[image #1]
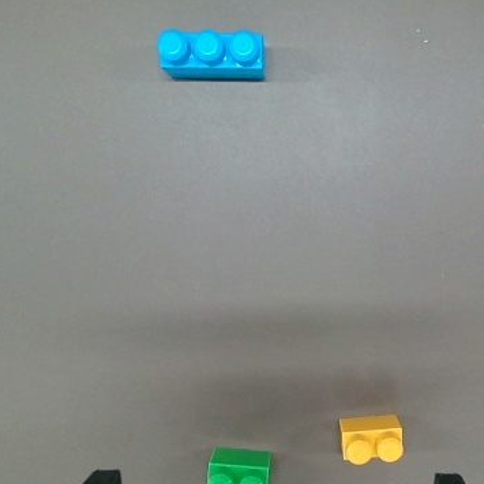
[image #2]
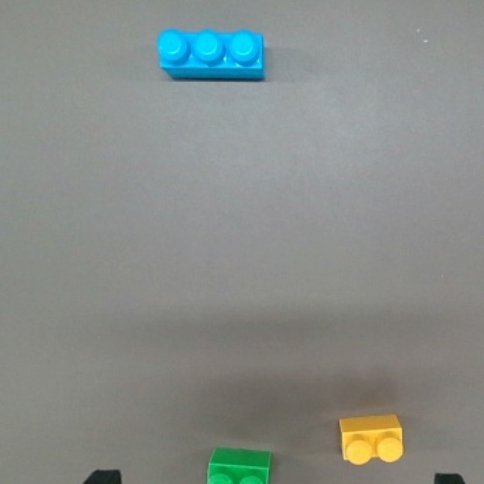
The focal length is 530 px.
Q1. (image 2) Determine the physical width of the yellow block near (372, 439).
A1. ~6.4 centimeters

